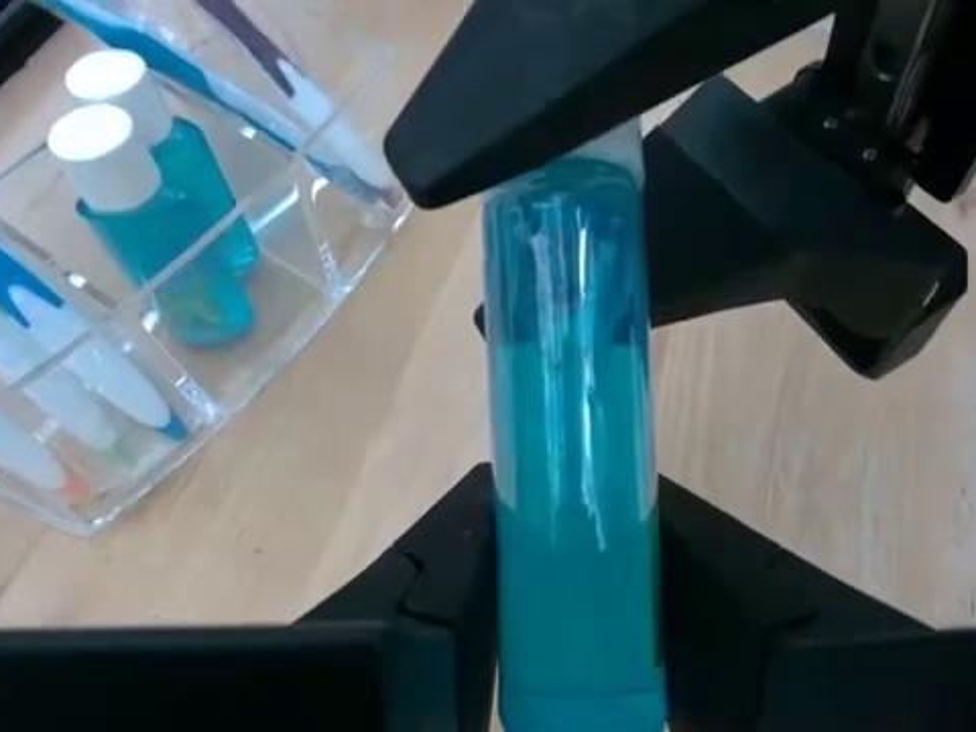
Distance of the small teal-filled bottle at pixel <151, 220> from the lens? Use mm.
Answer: The small teal-filled bottle at pixel <151, 220> sits about 198mm away.
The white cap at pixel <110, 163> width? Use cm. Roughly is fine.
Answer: It measures about 2cm.
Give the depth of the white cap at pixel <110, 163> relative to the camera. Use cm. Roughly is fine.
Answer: It's roughly 18cm from the lens.
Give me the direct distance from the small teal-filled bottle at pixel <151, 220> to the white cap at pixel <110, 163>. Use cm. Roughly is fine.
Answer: Straight line: 2cm.
